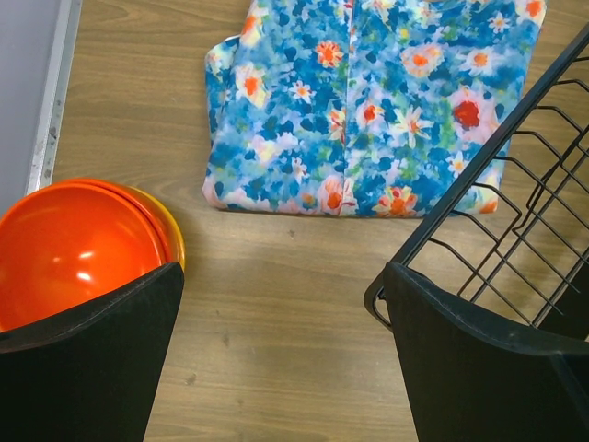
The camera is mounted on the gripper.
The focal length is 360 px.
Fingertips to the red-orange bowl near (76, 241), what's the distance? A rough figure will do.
17 cm
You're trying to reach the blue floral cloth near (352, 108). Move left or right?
Right
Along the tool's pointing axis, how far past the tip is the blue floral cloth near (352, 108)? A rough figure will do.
19 cm
